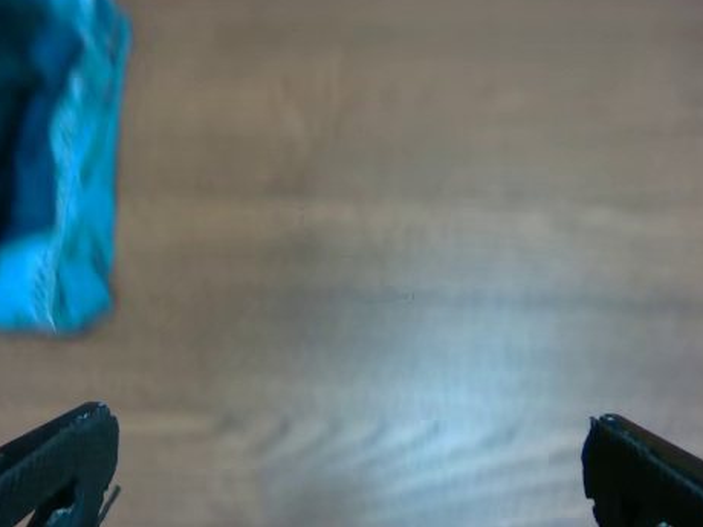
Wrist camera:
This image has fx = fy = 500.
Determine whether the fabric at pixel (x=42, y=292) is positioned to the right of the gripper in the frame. no
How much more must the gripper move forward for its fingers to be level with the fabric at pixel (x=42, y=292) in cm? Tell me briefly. 20.2 centimeters along the approach axis.
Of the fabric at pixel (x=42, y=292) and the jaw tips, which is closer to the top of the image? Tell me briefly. The fabric at pixel (x=42, y=292) is closer to the top edge than the jaw tips.
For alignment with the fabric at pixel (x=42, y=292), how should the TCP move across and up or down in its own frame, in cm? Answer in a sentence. You'd move 20.0 centimeters left and 8.8 centimeters down.
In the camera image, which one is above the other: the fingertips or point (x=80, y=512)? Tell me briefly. In the camera image, the fingertips are above point (x=80, y=512).
